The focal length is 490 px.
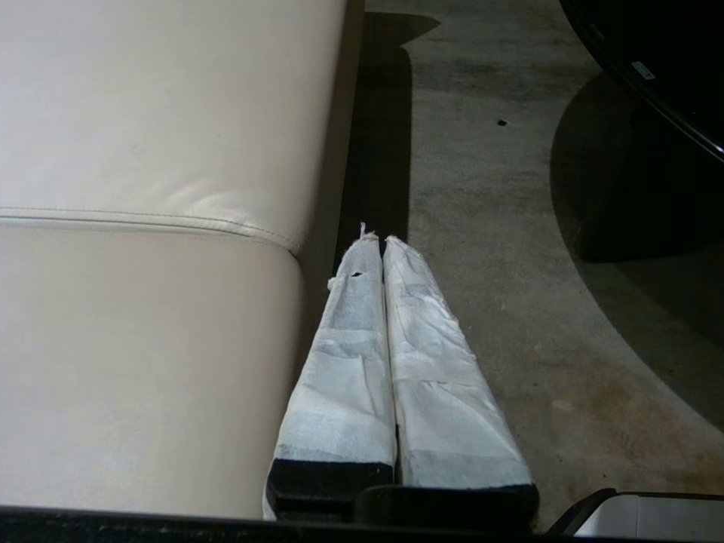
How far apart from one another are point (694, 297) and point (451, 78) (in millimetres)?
677

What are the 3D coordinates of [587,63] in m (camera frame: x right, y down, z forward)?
(0.529, -0.490, 1.183)

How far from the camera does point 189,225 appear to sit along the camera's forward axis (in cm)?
36.9

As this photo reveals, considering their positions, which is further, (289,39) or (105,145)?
(289,39)

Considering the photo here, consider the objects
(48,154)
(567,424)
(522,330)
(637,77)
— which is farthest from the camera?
(522,330)

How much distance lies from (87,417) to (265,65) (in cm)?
34.7

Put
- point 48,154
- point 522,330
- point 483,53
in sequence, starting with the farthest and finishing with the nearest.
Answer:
point 483,53 → point 522,330 → point 48,154

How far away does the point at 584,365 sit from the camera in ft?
2.554

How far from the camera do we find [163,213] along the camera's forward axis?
0.374 m

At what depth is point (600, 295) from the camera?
847 mm

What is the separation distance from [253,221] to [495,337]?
0.541 metres

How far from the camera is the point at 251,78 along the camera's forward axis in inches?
17.92

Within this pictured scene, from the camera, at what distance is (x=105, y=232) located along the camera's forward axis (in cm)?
36.5

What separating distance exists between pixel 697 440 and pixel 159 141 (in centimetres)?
80.8

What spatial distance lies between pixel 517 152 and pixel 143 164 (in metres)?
0.815

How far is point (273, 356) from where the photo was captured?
322 millimetres

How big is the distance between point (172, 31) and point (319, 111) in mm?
187

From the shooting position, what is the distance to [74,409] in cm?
28.6

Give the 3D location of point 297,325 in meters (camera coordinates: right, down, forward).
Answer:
(-0.047, 0.039, 0.348)

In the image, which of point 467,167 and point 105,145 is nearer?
point 105,145

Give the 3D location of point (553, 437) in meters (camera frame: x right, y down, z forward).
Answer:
(0.276, 0.241, 0.718)

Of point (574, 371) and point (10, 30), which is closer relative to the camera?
point (10, 30)

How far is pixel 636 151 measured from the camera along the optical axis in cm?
64.4
